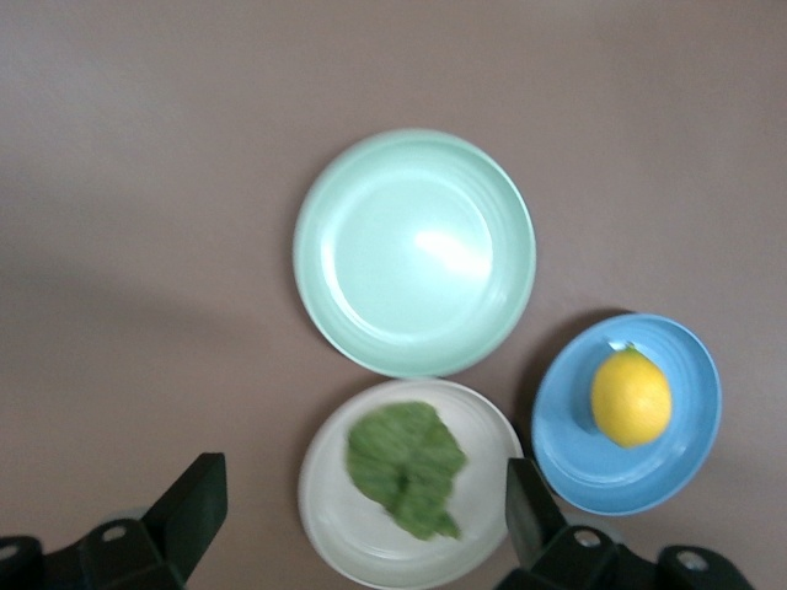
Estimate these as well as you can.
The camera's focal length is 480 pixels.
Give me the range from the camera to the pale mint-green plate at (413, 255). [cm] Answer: 40.0 centimetres
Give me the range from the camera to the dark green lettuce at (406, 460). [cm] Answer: 41.1 centimetres
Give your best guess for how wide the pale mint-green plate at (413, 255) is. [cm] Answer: 20.1 centimetres
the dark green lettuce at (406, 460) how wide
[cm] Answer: 9.9 centimetres
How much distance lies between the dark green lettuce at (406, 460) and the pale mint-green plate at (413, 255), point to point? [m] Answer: 0.177 metres
